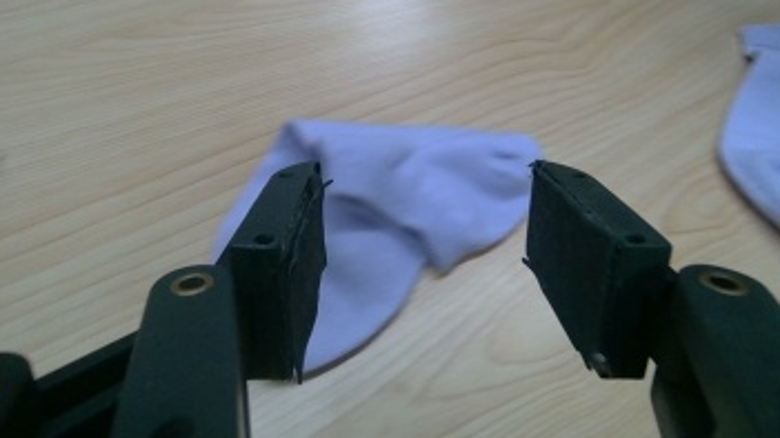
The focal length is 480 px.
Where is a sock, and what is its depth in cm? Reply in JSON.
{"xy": [427, 190], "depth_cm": 19.8}
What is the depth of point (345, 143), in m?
0.195
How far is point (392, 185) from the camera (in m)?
0.191
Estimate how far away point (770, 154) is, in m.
0.229
